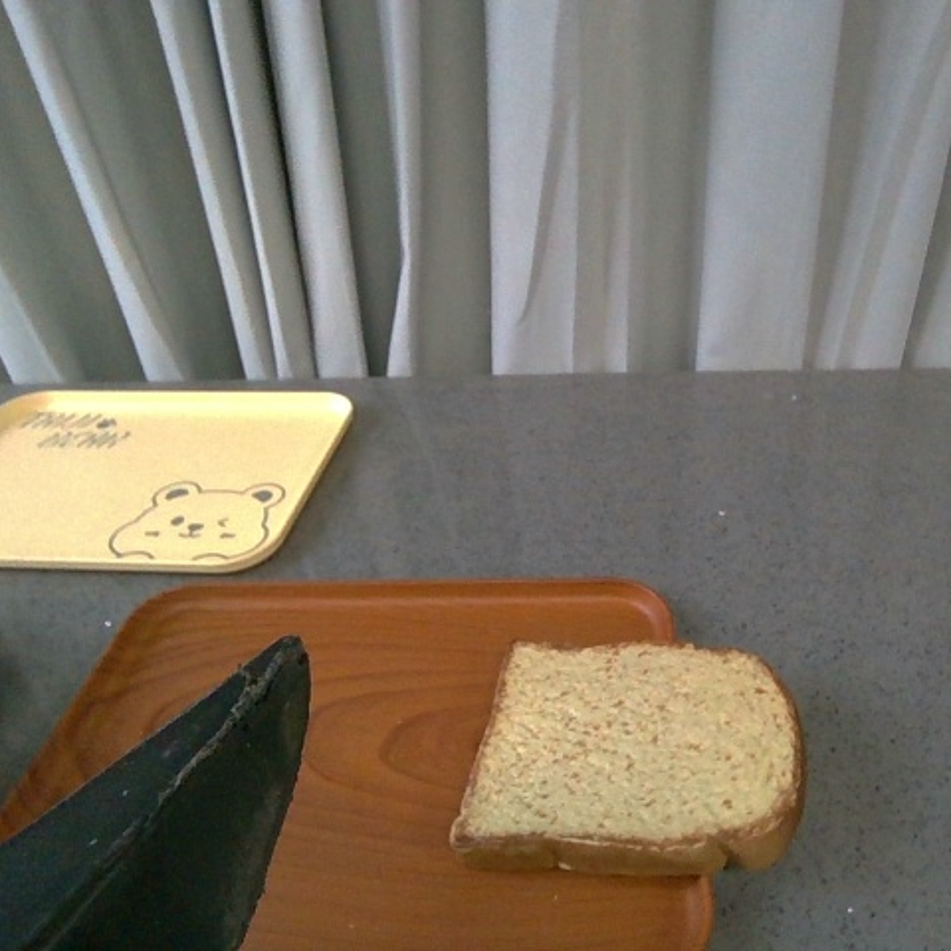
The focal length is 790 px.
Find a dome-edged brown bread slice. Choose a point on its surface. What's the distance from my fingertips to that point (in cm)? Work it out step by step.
Where the fingertips would meet: at (633, 661), depth ≈ 10.0 cm
Dome-edged brown bread slice: at (634, 757), depth ≈ 33.8 cm
Forward = object depth - fingertip depth = 33.8 - 10.0 = 23.8 cm
Right of the fingertips ≈ 1.9 cm
Down from the fingertips ≈ 9.5 cm
Total distance = √(forward² + right² + down²) = √(23.8² + 1.9² + 9.5²) = 25.7 cm
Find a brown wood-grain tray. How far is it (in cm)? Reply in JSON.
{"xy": [365, 872], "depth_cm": 32.4}
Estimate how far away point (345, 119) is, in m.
0.599
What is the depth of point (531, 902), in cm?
31.3
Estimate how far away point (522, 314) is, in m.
0.666
